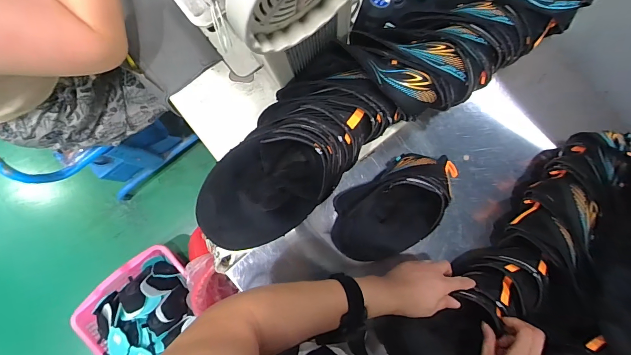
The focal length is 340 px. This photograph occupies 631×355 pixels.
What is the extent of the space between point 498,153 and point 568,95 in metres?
0.194

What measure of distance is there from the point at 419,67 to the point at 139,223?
126.7 cm

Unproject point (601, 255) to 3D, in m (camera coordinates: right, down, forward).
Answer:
(0.453, 0.123, 0.544)

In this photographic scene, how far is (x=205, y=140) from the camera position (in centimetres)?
57.2

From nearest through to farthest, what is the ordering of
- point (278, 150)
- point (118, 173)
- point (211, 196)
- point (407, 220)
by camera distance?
point (211, 196), point (278, 150), point (407, 220), point (118, 173)

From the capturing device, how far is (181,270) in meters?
1.135

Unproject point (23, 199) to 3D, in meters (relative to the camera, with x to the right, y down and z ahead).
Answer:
(-1.131, 0.086, 1.333)

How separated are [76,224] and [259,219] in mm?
1297

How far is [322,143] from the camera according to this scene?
18.86 inches

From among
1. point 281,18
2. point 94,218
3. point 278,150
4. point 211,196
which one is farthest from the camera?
point 94,218

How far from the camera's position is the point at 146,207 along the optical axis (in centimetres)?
135.3

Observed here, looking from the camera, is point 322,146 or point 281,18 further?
point 322,146

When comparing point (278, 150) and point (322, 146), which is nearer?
point (322, 146)

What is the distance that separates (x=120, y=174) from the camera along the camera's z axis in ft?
3.614

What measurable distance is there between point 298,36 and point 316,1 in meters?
0.030

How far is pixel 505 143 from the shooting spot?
67.1cm

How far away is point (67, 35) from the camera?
1.451 feet

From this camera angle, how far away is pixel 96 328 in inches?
43.83

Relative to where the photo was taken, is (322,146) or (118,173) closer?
(322,146)

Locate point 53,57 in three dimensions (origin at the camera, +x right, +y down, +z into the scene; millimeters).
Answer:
(-342, -157, 449)

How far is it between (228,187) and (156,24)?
0.336 m

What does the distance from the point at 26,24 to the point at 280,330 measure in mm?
454

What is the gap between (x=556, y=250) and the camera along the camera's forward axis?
1.705 ft
